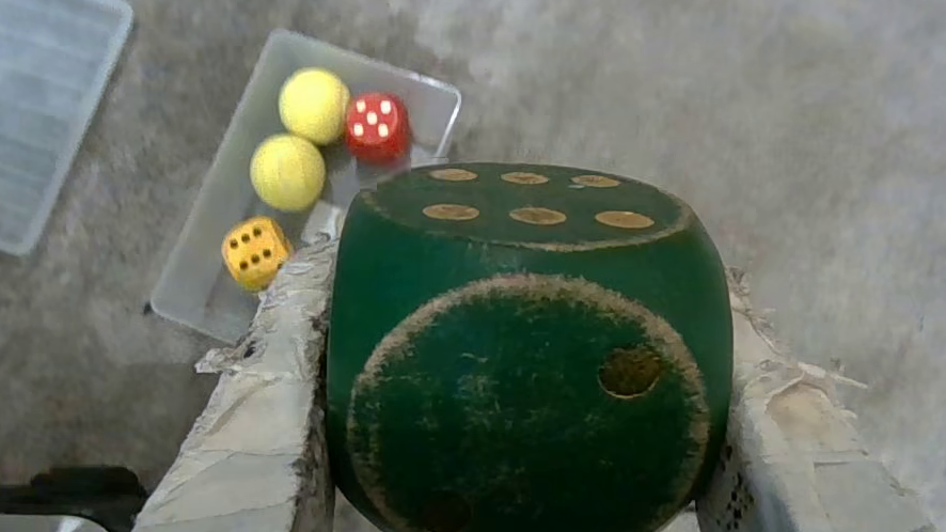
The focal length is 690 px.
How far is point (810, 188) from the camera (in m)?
0.626
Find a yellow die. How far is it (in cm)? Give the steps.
Location: (257, 248)
Edge pixels: (232, 274), (279, 228)
Apparent span = sqrt((279 - 232)^2 + (274 - 228)^2) = 66 px
Physical span: about 5.7 cm
Depth = focal length * physical span / apparent span = 690 * 5.7 / 66 = 59.6 cm
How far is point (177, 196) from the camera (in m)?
0.665
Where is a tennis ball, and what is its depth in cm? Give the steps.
Location: (314, 96)
Edge pixels: (304, 136), (320, 69)
Apparent span = sqrt((320 - 304)^2 + (136 - 69)^2) = 69 px
Physical span: about 6.1 cm
Depth = focal length * physical span / apparent span = 690 * 6.1 / 69 = 61.0 cm
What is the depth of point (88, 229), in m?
0.665
